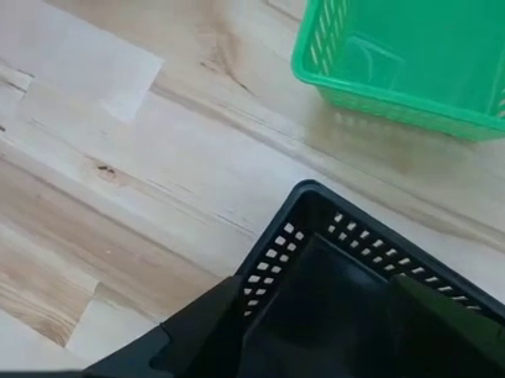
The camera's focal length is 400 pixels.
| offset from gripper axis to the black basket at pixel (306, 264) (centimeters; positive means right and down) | 0.4, 4.0 |
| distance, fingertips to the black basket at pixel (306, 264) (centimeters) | 10.8 |
